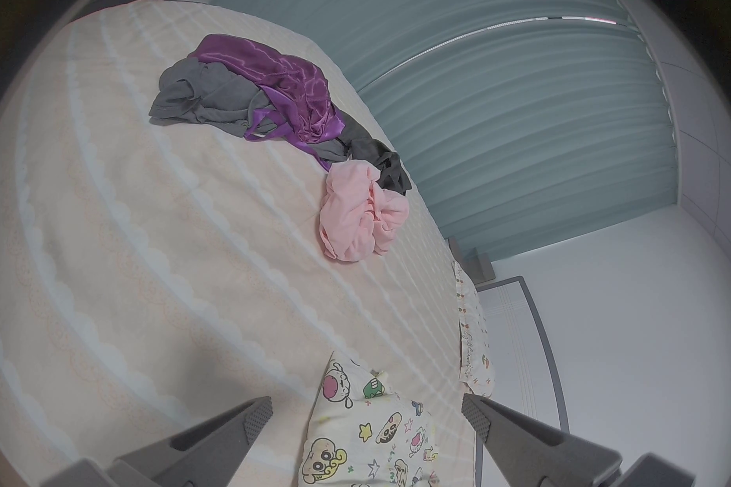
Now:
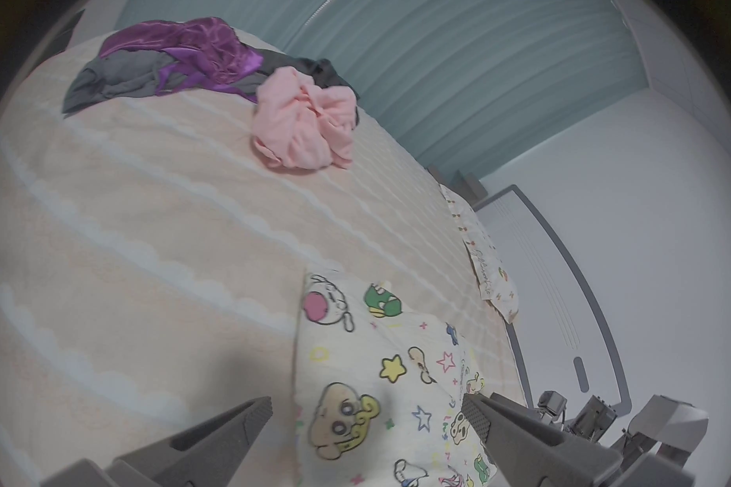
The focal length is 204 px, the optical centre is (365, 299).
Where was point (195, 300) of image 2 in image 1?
[263, 372]
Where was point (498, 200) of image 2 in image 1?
[503, 286]
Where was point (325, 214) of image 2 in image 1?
[356, 306]
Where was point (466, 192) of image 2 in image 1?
[476, 271]
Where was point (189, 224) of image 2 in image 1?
[264, 309]
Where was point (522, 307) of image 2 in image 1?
[494, 393]
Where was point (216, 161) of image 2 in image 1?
[288, 245]
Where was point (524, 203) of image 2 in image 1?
[525, 297]
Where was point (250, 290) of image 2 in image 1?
[297, 369]
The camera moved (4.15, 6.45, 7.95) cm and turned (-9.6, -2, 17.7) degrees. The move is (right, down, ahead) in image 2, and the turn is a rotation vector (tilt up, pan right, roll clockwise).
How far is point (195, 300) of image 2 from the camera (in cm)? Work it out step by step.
Match in image 1: (263, 372)
Lens distortion: too large to triangulate
Depth ≈ 11.0 cm
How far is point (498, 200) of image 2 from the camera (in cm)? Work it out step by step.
Match in image 1: (503, 286)
Lens distortion: too large to triangulate
Depth ≈ 116.9 cm
